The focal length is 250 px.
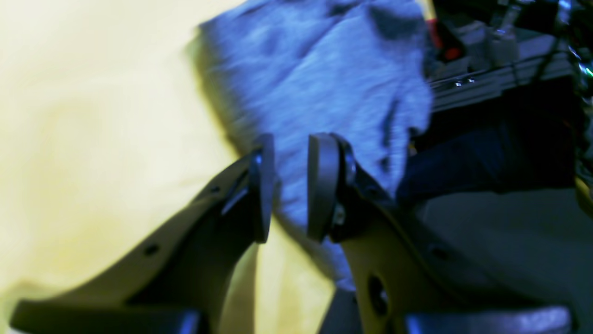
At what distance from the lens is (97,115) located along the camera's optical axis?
10.4 cm

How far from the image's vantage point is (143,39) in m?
0.119

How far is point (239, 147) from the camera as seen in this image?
0.489 feet

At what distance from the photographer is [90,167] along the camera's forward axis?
3.95 inches

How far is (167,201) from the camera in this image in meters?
0.120

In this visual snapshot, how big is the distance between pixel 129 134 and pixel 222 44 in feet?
0.200

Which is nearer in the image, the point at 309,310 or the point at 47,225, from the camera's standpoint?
the point at 47,225

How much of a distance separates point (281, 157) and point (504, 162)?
0.771 meters

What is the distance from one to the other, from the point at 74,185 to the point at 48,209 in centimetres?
1.1

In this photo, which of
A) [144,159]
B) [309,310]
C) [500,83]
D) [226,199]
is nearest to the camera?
[226,199]

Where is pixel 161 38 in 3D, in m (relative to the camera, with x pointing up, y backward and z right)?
(0.066, -0.125, -0.070)

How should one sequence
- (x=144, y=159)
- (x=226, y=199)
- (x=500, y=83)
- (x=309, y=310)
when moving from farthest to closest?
(x=500, y=83) → (x=309, y=310) → (x=144, y=159) → (x=226, y=199)

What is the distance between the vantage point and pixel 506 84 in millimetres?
693

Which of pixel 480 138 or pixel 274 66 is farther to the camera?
pixel 480 138

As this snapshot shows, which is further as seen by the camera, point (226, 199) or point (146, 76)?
point (146, 76)

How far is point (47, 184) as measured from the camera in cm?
9.1

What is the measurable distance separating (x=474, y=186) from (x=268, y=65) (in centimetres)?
83.0

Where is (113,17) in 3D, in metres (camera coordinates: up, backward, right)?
(0.068, -0.111, -0.084)

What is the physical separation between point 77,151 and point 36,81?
0.093ft

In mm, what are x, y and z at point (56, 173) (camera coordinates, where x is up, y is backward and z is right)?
(-1, -93, -92)

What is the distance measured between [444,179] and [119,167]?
0.888 meters

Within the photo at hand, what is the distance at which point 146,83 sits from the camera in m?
0.118

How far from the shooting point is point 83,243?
9.7cm
